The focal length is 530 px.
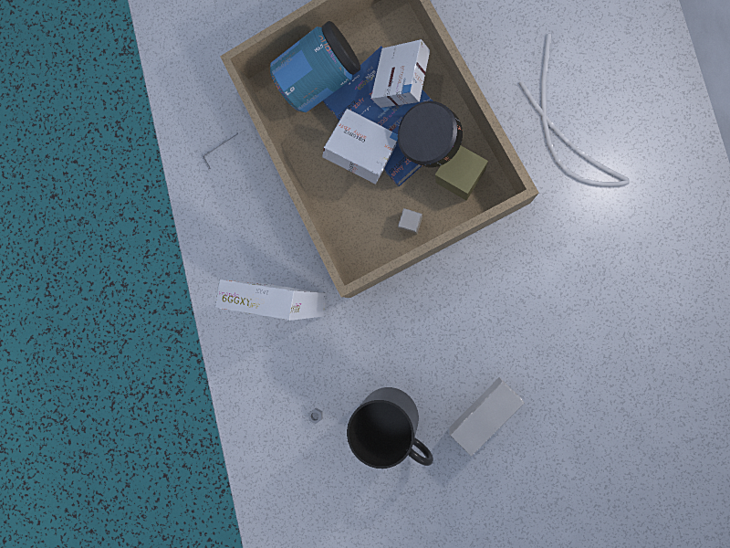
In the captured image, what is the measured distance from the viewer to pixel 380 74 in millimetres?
764

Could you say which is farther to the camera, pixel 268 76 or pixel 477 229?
pixel 268 76

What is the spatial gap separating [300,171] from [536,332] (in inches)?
16.93

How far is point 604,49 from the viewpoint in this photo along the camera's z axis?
0.766 m

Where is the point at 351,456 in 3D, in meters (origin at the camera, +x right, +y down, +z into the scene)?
(-0.020, 0.273, 0.793)

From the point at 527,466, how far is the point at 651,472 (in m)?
0.164

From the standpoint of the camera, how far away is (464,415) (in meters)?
0.755

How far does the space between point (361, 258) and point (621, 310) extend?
37.9 cm

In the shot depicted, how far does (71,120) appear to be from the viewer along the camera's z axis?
167.5 cm

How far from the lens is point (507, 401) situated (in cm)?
71.7

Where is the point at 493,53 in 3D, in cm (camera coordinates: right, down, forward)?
(19.2, -33.0, 79.1)

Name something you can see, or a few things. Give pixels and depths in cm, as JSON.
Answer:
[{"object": "jar", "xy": [314, 68], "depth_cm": 73.4}, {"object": "block", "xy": [462, 173], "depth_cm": 73.4}, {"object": "box", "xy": [360, 146], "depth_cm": 73.7}]

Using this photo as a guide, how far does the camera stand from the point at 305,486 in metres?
0.802

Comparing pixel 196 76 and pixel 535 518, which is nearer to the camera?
pixel 535 518

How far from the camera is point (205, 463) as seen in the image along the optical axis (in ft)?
5.072

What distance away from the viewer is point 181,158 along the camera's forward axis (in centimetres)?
86.2

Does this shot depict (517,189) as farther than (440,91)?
No

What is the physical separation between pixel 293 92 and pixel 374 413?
0.481 metres
